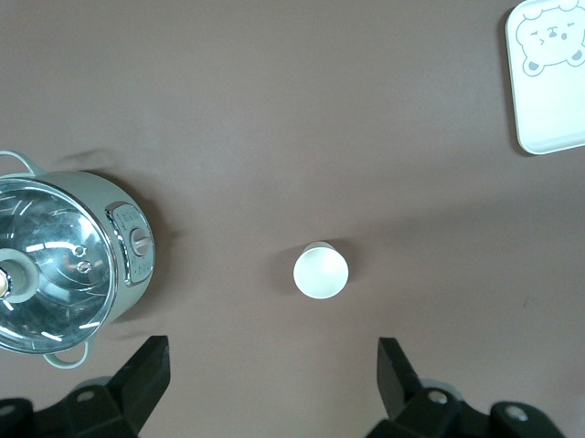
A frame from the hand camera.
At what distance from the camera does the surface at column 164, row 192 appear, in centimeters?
57.6 cm
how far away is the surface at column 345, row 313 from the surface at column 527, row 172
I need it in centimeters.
36.7 cm
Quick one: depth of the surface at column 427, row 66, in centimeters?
53.0 cm
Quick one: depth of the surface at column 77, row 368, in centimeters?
63.6 cm
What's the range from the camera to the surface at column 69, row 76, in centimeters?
54.9 cm
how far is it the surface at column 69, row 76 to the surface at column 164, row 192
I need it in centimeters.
23.0 cm
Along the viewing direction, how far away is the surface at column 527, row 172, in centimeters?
55.1 cm
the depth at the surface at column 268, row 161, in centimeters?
56.1 cm
